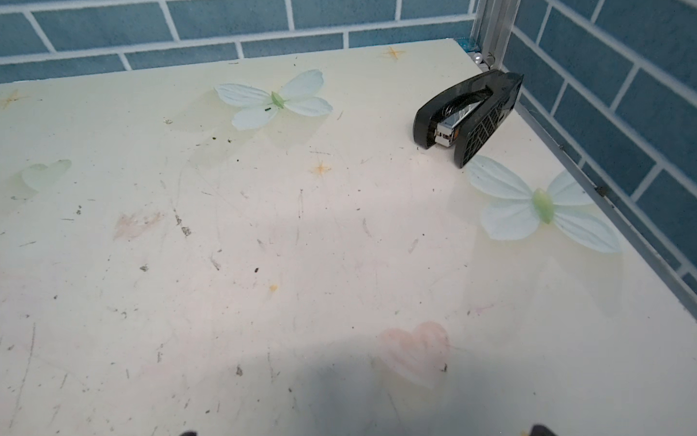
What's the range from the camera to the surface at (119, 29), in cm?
37.5 centimetres.
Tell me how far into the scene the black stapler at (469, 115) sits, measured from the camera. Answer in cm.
26.6 centimetres.
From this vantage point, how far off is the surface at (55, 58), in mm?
382 millimetres.
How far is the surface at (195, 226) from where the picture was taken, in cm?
22.5 centimetres.
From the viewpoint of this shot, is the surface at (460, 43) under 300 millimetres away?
No.
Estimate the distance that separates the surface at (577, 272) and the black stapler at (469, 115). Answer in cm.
13.5 centimetres.
